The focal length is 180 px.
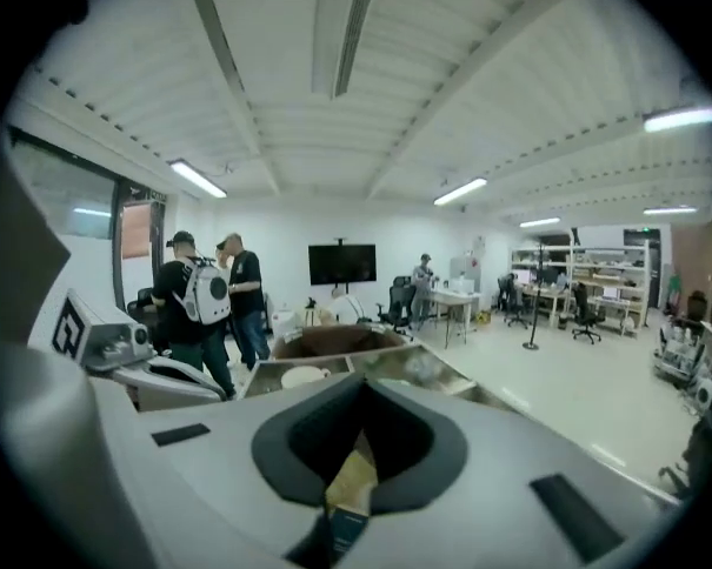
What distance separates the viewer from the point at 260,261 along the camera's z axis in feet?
10.039

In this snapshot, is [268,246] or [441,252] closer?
[268,246]

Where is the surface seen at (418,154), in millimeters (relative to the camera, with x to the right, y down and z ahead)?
(856, -1814, 2048)

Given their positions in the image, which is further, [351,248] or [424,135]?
[351,248]

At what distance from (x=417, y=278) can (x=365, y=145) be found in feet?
7.954

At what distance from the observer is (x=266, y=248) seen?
3056 millimetres

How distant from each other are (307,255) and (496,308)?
15.795 ft

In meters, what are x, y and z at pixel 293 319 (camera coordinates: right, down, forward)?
(-1.121, 0.623, 3.054)

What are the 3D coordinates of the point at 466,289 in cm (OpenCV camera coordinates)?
(205.3, 9.9, 295.1)

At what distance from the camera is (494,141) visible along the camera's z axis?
1444mm

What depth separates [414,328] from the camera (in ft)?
10.829

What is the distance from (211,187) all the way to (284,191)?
4.562ft

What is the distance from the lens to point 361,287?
11.109ft

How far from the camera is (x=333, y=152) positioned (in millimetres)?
2077

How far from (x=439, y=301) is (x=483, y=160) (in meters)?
2.286

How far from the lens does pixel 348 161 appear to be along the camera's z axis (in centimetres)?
232.8

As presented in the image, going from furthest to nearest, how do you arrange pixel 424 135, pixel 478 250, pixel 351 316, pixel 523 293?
pixel 478 250
pixel 523 293
pixel 351 316
pixel 424 135

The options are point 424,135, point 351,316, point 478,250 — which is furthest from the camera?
point 478,250

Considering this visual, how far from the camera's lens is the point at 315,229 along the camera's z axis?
317.7 cm

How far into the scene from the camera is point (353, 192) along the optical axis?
324.5cm

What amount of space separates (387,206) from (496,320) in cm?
343.8

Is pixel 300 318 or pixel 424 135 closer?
pixel 424 135

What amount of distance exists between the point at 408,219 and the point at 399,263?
38.36 inches
